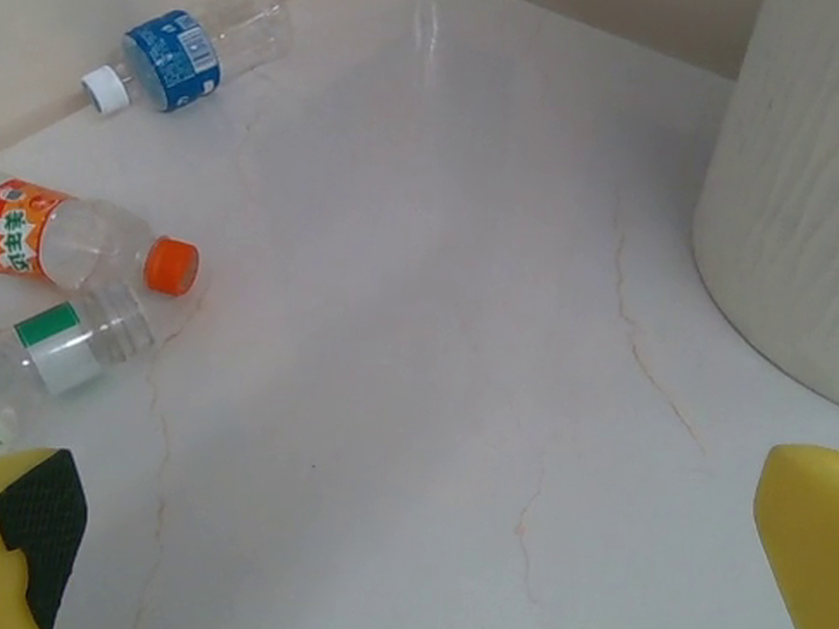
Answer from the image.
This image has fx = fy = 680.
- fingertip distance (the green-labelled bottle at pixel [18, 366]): 28 centimetres.
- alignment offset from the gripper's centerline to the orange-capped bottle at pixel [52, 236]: Left: 19 centimetres; down: 9 centimetres.
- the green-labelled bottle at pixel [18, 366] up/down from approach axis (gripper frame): Down: 12 centimetres.
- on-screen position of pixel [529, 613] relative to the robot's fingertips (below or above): Below.
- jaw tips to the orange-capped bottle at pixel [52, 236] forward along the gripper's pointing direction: 25 centimetres.
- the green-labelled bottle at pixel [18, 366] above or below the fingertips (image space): Above.
